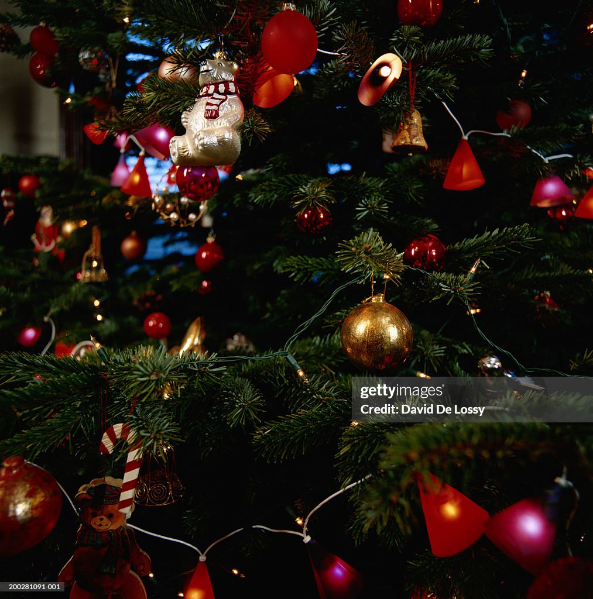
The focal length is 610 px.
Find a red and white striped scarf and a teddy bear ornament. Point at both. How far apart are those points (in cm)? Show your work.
Red and white striped scarf: at (217, 96), depth ≈ 60.2 cm
Teddy bear ornament: at (211, 118), depth ≈ 60.0 cm
Offset across the image ≈ 2.3 cm
Depth offset = 60.2 - 60.0 = 0.2 cm
Distance = √(offset across the image² + depth offset²) = √(2.3² + 0.2²) = 2.3 cm
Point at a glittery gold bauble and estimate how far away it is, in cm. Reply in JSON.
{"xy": [376, 335], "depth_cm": 56.9}
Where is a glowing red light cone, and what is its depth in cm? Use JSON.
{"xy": [450, 518], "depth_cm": 47.8}
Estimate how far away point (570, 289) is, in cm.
77.4
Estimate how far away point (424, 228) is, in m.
0.763
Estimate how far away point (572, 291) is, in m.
0.776
